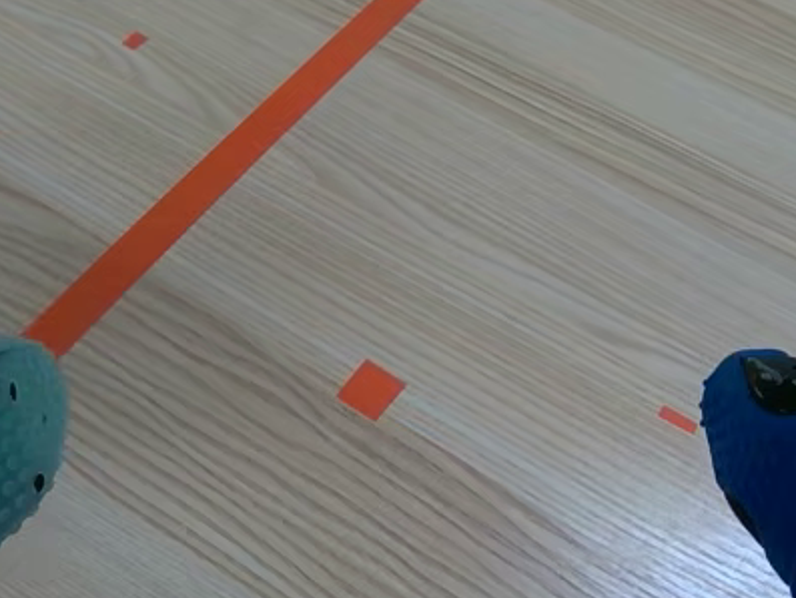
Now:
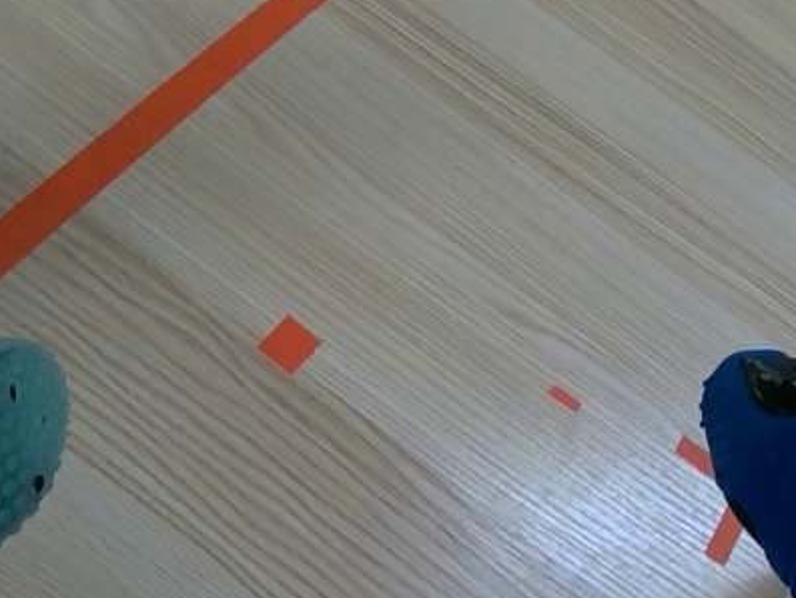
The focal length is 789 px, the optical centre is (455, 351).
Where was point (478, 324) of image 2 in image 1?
[572, 349]
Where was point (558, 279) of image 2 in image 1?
[653, 294]
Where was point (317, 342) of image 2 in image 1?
[401, 384]
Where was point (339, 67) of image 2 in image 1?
[396, 106]
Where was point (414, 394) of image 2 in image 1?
[511, 430]
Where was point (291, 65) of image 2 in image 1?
[347, 110]
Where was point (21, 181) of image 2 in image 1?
[85, 252]
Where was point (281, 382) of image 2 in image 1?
[366, 430]
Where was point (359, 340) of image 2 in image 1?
[446, 378]
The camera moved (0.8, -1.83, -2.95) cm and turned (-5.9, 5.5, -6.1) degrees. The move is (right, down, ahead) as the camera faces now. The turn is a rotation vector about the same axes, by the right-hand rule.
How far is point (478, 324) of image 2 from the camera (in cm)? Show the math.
In image 1: (572, 349)
Lens distortion: small
Corrected for the turn = (572, 349) rotated by (5.9, -5.5, 6.1) degrees = (500, 276)
Disparity in y = 276 − 324 = -48 px
Pixels from centre = 276 − 351 = -75 px
Depth = (focal length × move down − pixels from centre × move ahead) / disparity = (789 × (-1.83) − (-75) × (-2.95)) / (-48) = (-1443.87 − 221.25) / (-48) = -1665.12 / (-48) = 34.7 cm
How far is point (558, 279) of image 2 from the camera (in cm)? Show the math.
In image 1: (653, 294)
Lens distortion: small
Corrected for the turn = (653, 294) rotated by (5.9, -5.5, 6.1) degrees = (585, 231)
Disparity in y = 231 − 279 = -48 px
Pixels from centre = 231 − 351 = -120 px
Depth = (focal length × move down − pixels from centre × move ahead) / disparity = (789 × (-1.83) − (-120) × (-2.95)) / (-48) = (-1443.87 − 354) / (-48) = -1797.87 / (-48) = 37.5 cm
